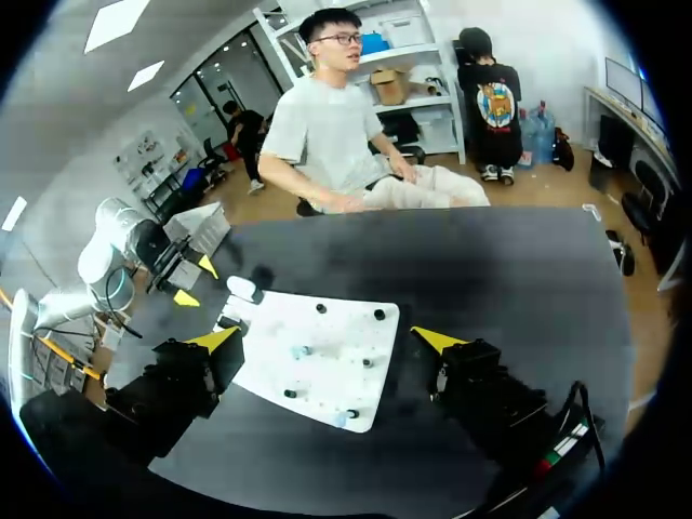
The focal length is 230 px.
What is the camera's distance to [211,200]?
3066 millimetres

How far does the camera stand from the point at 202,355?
68 millimetres

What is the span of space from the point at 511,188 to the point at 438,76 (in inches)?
40.55

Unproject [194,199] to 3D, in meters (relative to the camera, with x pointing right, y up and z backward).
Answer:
(-1.910, 0.726, -2.661)

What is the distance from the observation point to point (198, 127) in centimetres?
352.8

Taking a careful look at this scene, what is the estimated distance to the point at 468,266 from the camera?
0.267m

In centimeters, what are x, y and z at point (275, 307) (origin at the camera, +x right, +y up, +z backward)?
(-9.0, -8.5, -33.7)

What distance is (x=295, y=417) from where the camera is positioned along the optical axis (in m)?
0.219

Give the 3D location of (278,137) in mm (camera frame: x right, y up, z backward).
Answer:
(-161, 334, -595)

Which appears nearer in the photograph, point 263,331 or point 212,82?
point 263,331

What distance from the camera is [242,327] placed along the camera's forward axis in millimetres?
312

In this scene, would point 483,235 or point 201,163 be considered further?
point 201,163

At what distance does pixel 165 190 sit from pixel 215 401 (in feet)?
13.739

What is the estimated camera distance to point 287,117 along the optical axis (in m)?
0.574

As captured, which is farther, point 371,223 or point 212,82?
point 212,82

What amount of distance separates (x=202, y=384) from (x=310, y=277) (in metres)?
0.300

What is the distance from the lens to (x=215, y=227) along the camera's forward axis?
1.779 ft

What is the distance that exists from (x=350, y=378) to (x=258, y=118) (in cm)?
335.4

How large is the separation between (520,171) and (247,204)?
265.3cm

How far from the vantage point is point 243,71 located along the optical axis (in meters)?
2.866

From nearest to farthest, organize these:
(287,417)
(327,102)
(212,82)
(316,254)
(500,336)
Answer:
(500,336) < (287,417) < (316,254) < (327,102) < (212,82)

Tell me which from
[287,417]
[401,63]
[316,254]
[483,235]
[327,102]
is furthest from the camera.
[401,63]

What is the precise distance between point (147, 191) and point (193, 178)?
0.849 metres
